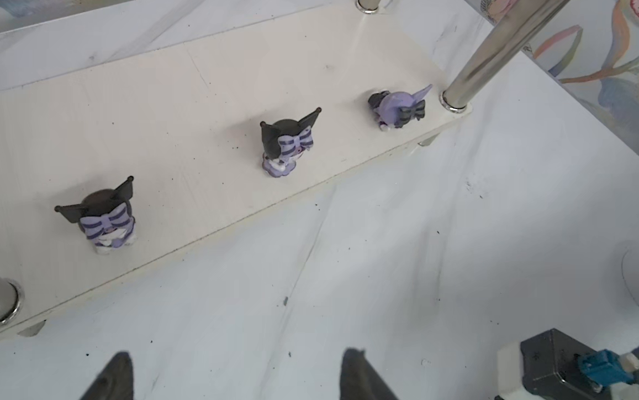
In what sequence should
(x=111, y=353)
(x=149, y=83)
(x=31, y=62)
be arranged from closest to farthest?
(x=111, y=353) < (x=149, y=83) < (x=31, y=62)

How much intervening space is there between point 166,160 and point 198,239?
2.91 inches

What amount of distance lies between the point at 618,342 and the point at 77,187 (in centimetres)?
53.5

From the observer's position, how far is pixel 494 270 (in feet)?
1.479

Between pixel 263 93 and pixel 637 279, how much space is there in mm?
440

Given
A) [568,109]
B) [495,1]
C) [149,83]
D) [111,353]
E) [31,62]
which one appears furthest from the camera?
[495,1]

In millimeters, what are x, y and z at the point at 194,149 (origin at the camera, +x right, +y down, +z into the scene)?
(-114, -42, 320)

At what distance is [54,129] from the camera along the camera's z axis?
0.927ft

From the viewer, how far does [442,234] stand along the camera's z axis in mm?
450

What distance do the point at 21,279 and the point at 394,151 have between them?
346 millimetres

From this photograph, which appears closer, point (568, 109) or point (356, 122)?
point (356, 122)

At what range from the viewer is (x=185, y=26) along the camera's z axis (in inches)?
18.31

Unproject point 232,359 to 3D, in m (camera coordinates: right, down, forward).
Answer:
(-0.077, 0.127, 0.324)

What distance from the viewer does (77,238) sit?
257 millimetres

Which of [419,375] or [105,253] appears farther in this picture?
[419,375]

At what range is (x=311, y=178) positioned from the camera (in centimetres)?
34.7

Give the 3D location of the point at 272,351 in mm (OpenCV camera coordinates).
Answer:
(-45, 122, 339)

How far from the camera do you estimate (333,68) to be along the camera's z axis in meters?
0.417

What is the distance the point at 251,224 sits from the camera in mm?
380

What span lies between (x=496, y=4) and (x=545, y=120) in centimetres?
26.0

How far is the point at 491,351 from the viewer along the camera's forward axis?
41.0 centimetres

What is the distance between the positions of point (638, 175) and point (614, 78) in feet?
0.522

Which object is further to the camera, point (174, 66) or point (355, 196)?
point (355, 196)
